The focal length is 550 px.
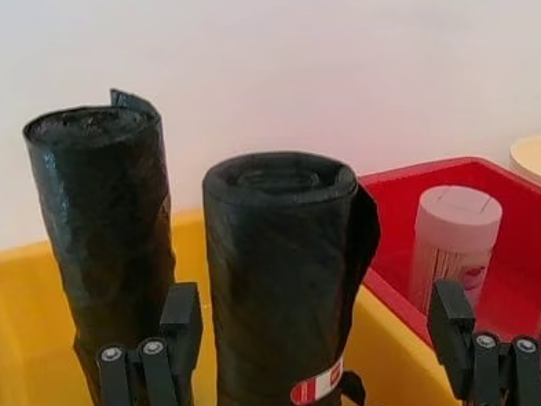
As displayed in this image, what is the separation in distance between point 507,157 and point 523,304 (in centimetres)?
24.3

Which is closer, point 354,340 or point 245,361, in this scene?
point 245,361

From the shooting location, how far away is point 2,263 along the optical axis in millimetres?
298

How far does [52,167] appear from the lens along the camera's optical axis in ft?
0.635

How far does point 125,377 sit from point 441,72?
1.379 ft

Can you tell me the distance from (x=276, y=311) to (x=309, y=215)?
34 mm

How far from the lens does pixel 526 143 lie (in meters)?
0.434

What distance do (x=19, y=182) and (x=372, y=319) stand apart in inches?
10.04

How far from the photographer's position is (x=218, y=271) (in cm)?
17.1

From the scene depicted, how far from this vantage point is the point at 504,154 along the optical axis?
557mm

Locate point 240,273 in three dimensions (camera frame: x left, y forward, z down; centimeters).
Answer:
(0.9, 16.2, 2.1)

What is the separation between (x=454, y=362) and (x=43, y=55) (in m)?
0.309

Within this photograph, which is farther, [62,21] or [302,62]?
[302,62]

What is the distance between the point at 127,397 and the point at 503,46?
0.481 meters

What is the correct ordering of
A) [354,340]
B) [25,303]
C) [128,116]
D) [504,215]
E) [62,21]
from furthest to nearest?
[504,215] → [62,21] → [25,303] → [354,340] → [128,116]

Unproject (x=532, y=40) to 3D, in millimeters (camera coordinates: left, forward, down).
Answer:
(-248, 510, -154)

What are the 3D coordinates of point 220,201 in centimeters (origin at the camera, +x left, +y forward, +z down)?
(1.4, 15.6, 0.0)

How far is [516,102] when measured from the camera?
534 mm

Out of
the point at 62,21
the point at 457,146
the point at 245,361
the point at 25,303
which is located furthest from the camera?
the point at 457,146

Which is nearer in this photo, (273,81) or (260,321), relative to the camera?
(260,321)

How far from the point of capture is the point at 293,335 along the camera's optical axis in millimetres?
168

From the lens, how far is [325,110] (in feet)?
1.464

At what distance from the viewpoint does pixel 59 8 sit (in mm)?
343
